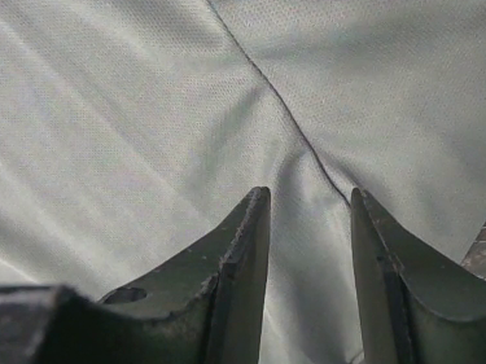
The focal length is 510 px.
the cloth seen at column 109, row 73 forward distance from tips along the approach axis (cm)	7.4
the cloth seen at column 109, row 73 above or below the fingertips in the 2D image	above
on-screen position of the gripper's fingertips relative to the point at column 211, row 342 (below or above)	above
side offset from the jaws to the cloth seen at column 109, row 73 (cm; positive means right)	-8.4
